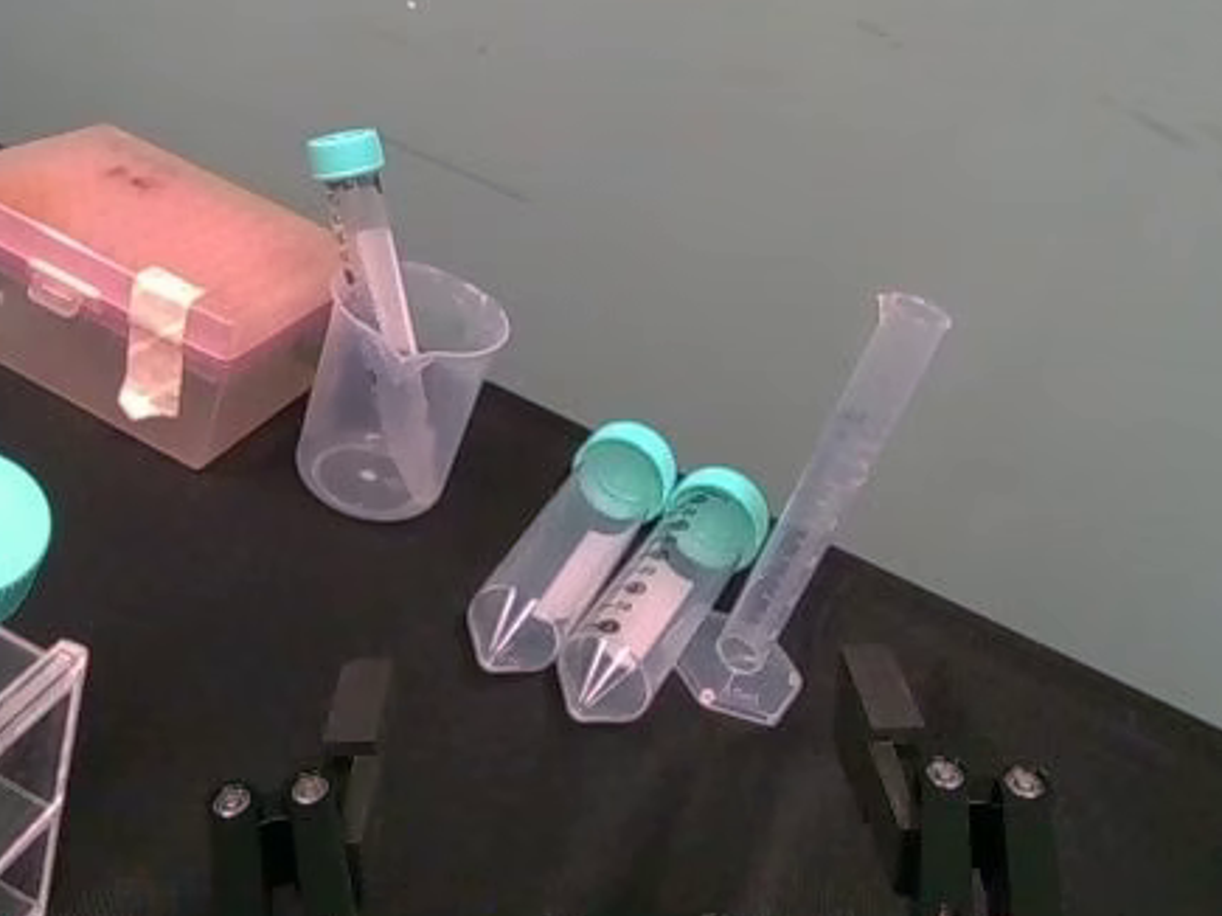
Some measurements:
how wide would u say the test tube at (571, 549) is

0.031 metres

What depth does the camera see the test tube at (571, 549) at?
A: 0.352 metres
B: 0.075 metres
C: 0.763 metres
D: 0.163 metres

A

